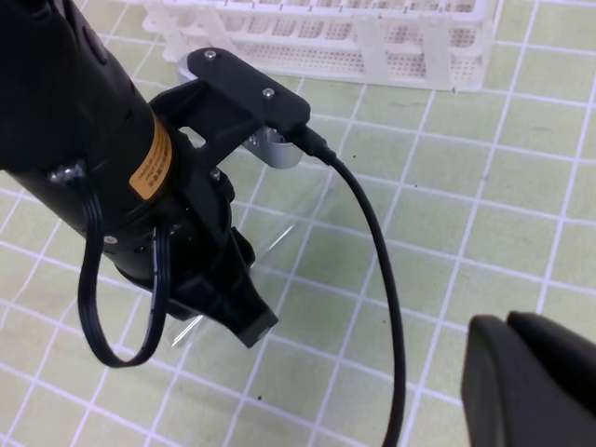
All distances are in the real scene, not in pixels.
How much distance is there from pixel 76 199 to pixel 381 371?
198mm

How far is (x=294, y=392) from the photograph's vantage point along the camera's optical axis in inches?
13.10

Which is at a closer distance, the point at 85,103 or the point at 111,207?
the point at 85,103

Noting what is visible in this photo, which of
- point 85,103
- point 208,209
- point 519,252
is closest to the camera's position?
point 85,103

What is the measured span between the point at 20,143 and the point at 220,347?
20.6 centimetres

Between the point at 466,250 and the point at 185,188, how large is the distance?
0.185 meters

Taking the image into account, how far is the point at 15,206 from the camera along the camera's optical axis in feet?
1.455

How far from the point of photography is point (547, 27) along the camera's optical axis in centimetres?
38.1

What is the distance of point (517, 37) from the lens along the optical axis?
384mm

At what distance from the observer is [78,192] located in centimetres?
19.9

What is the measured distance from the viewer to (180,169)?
231mm

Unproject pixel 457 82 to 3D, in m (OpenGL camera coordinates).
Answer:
(0.110, 0.102, -0.373)

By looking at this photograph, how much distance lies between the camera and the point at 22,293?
0.410m

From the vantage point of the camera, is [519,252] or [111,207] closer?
[111,207]

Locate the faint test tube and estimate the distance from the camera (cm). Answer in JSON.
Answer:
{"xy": [275, 244], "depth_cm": 37.4}

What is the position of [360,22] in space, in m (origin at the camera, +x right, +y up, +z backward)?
(0.044, 0.132, -0.347)

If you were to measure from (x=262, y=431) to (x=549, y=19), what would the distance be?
1.070ft

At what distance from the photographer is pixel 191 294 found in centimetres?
25.3
